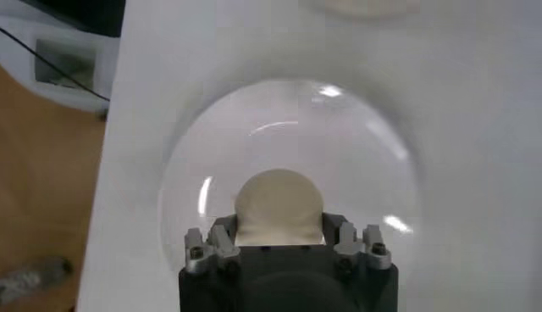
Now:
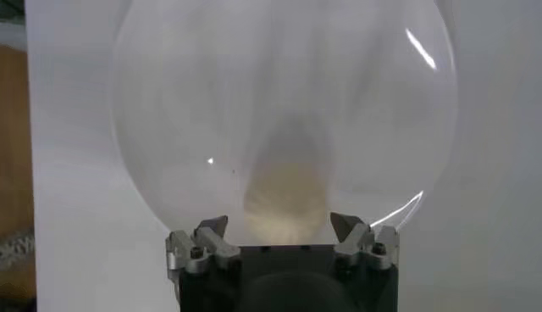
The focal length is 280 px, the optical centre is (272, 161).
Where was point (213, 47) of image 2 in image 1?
[239, 160]
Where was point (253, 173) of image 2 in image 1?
hidden
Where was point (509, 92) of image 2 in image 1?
[467, 206]
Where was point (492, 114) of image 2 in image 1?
[454, 223]
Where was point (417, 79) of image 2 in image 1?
[392, 194]
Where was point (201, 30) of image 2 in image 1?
[231, 149]
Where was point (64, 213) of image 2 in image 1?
[105, 279]
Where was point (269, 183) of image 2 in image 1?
hidden
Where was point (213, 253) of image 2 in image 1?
on the gripper
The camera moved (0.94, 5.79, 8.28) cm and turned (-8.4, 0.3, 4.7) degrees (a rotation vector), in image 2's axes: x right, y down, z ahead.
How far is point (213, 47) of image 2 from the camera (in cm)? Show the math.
Match in image 1: (239, 160)
Lens distortion: small
With the camera's turn undone = (239, 160) rotated by (8.4, -0.3, -4.7) degrees = (235, 121)
Parallax in y = 121 - 47 = 74 px
Pixels from centre = 121 - 161 = -40 px
Depth = (focal length · move down - pixels from centre · move ahead) / parallax = (280 · 5.79 - (-40) · 8.28) / 74 = (1621.2 - (-331.2)) / 74 = 1952.4 / 74 = 26.4 cm
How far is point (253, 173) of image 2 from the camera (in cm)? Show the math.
Match in image 1: hidden, so can't triangulate
Depth ≈ 28.0 cm
